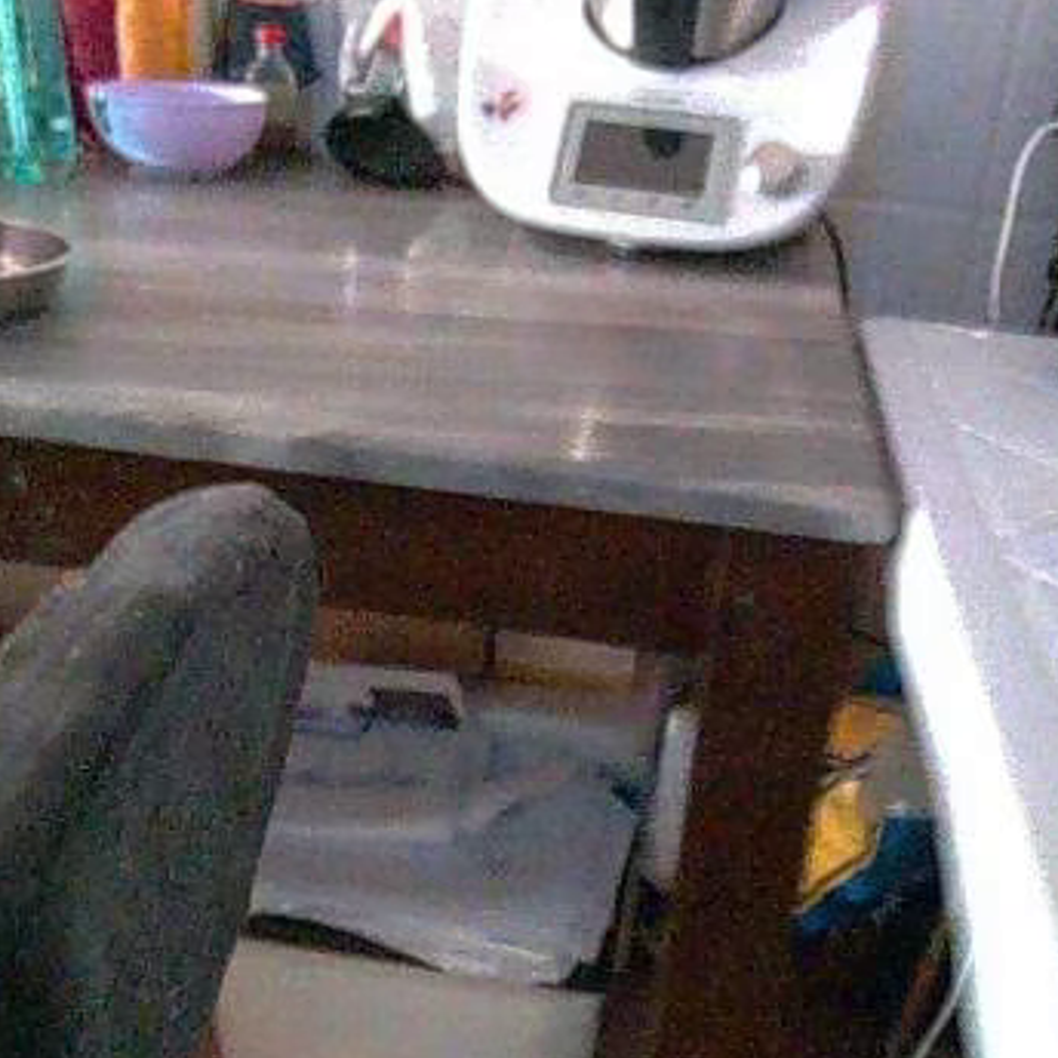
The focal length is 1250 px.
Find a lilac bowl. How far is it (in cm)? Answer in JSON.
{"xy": [192, 127], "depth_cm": 95.7}
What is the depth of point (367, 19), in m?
1.08
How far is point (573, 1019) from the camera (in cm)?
96.9
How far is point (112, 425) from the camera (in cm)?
50.5
